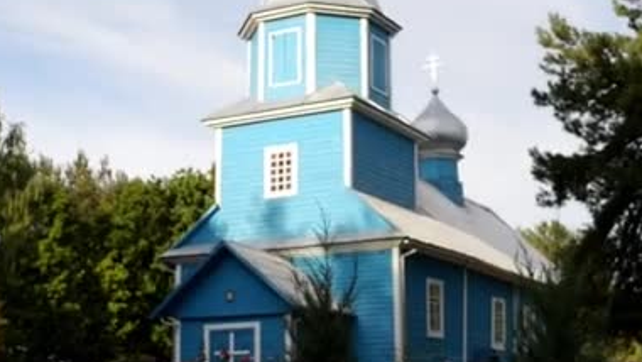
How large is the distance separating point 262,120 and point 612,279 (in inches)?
463

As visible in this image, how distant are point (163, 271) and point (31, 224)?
4552 millimetres

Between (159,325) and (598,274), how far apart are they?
20813mm

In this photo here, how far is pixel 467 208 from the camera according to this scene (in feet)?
123

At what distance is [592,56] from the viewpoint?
17.0m

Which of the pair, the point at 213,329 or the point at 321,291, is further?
the point at 213,329

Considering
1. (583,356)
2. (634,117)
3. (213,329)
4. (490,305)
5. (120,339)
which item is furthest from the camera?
(120,339)

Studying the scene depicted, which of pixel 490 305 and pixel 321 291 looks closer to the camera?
pixel 321 291

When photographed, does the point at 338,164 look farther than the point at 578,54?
Yes

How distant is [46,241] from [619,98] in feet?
79.4

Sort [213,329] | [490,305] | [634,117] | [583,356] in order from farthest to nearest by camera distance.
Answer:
1. [490,305]
2. [213,329]
3. [634,117]
4. [583,356]

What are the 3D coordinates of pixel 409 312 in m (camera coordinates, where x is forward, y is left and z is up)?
(25.35, -1.87, -2.77)

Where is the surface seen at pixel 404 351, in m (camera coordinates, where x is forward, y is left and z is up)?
(21.86, -1.52, -3.09)

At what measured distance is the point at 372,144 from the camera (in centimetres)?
2734

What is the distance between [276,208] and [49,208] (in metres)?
13.1

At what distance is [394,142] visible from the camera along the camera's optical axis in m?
28.4

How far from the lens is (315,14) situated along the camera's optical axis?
2711cm

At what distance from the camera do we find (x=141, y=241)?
120 ft

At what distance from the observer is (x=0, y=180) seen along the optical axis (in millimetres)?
38741

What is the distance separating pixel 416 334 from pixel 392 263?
176 centimetres

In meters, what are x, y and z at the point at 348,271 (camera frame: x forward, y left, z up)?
(25.50, -0.59, -1.92)

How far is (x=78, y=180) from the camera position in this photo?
41276 millimetres

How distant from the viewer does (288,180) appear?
26676mm
